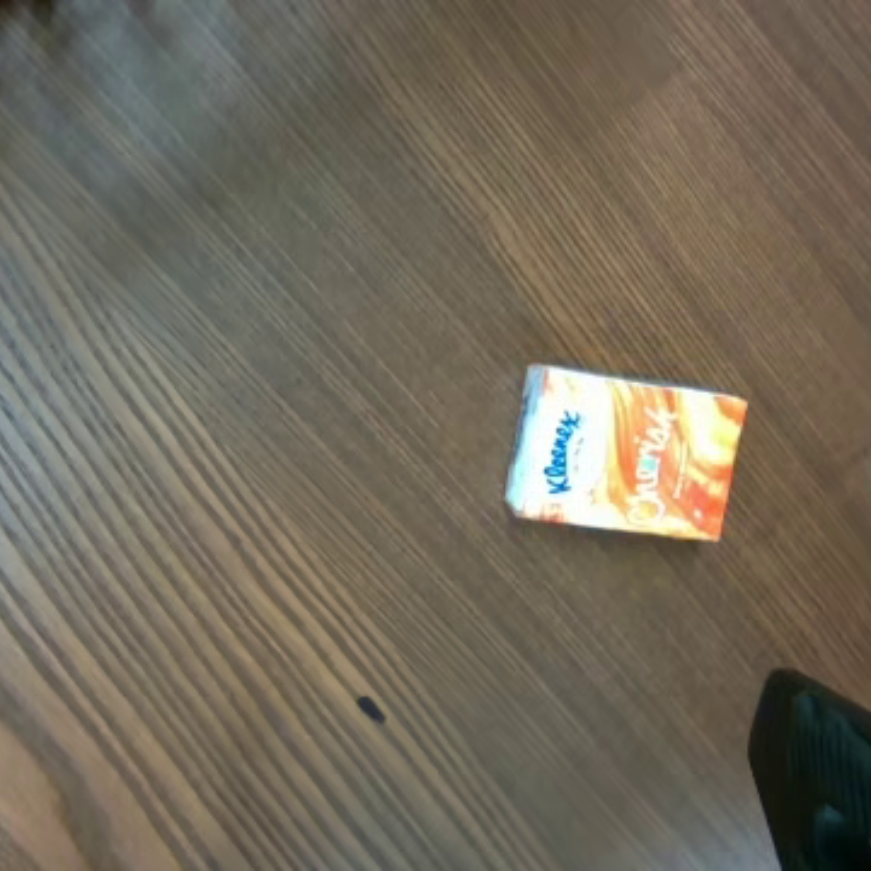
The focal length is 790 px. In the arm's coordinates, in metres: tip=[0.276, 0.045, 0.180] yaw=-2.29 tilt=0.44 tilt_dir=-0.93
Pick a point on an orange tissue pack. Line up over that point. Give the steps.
Orange tissue pack: at (627, 443)
Spot straight below the gripper: (307, 514)
Error right in the image ≈ 0.105 m
Error up in the image ≈ 0.027 m
Image right, in the arm's axes = (cos(yaw), sin(yaw)) = (cos(-2.29), sin(-2.29)) = (-0.659, -0.752)
Image up, in the arm's axes = (-sin(yaw), cos(yaw)) = (0.752, -0.659)
Move = error right × image right + error up × image up = 0.105 × (-0.659, -0.752) + 0.027 × (0.752, -0.659) = (-0.049, -0.097) m
New position = tip + move = (0.276, 0.045) + (-0.049, -0.097) = (0.227, -0.052) m
Distance to move = √((-0.049)² + (-0.097)²) = 0.109 m
Lined up before moving (within 0.02 m)? 0.109 ≥ 0.02, so no
